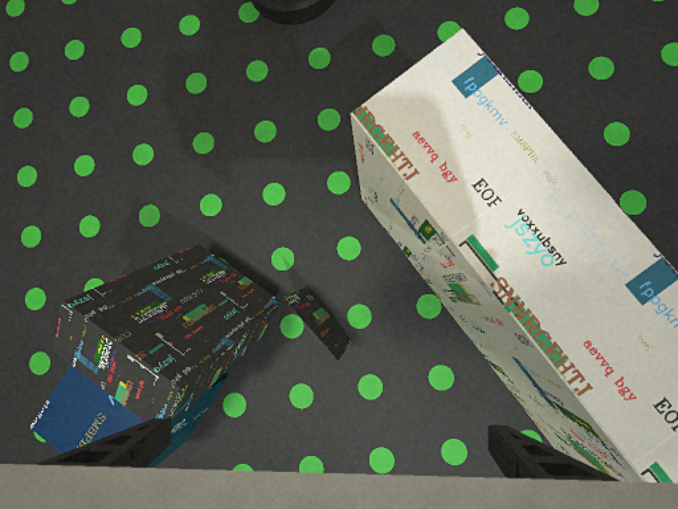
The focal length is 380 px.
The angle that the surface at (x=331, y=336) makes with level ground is 79°.
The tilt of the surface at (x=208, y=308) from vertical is 27°.
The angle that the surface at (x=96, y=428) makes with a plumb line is 90°.
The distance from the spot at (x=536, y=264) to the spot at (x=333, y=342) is 16.5 centimetres.
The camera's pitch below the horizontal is 83°.
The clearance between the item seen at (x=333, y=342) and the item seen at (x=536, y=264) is 7.8 centimetres.
